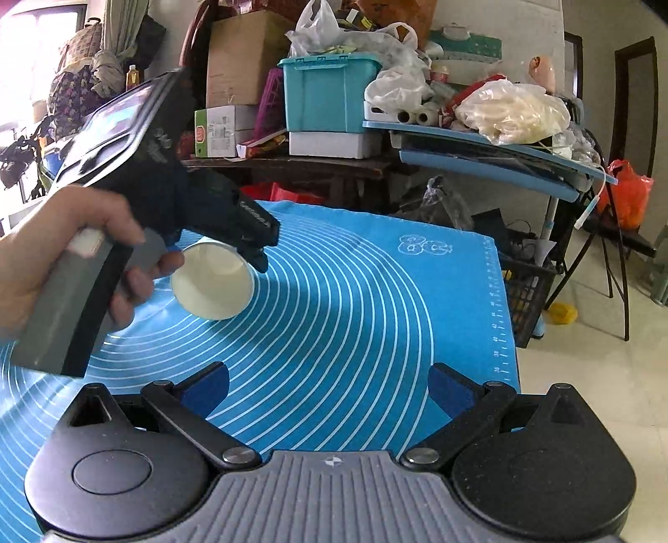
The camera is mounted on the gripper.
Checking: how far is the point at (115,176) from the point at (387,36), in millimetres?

1045 millimetres.

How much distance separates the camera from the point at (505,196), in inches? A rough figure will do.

43 inches.

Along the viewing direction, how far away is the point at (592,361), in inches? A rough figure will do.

33 inches.

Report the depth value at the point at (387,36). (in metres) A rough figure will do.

0.75 metres.

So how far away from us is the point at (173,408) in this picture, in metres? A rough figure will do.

0.07 metres.

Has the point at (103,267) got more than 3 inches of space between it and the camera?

Yes.

